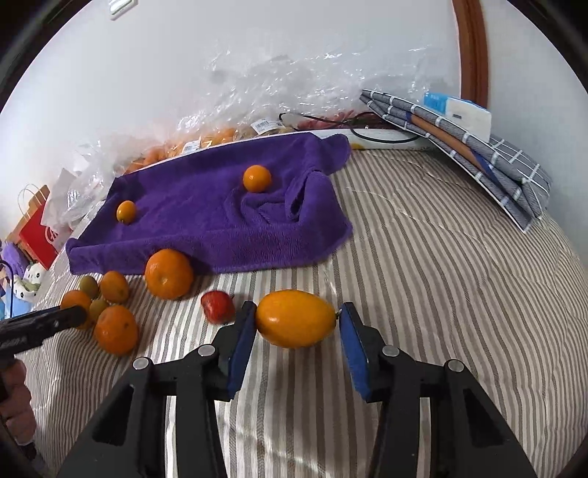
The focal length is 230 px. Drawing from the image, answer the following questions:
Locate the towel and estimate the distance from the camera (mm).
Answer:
(220, 217), 223 mm

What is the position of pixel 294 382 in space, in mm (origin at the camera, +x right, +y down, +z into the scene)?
(-2, 75, 112)

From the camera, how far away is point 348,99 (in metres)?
0.302

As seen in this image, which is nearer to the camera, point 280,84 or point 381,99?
point 381,99

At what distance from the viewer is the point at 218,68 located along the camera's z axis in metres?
0.347

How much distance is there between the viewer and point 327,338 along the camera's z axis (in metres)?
0.129

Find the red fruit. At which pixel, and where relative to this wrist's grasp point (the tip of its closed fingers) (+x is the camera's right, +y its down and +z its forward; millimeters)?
(217, 306), offset (-53, -1, 7)

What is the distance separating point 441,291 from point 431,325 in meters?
0.029

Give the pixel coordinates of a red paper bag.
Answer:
(37,228)

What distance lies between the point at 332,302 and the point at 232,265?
8.1 cm

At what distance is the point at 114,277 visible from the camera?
0.159 metres

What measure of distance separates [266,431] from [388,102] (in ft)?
1.274

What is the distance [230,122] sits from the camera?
0.385 m

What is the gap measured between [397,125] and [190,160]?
324 millimetres

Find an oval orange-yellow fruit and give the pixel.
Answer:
[296,318]

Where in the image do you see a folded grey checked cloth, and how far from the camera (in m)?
(474, 146), 0.177 m

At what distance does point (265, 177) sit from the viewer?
0.231 m

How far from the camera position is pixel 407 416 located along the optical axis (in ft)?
0.148

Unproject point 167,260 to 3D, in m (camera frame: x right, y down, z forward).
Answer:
(-0.099, 0.008, 0.151)

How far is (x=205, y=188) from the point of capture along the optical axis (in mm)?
278

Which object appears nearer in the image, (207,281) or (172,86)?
(207,281)

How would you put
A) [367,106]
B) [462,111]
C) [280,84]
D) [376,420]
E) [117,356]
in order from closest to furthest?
[376,420]
[117,356]
[462,111]
[367,106]
[280,84]
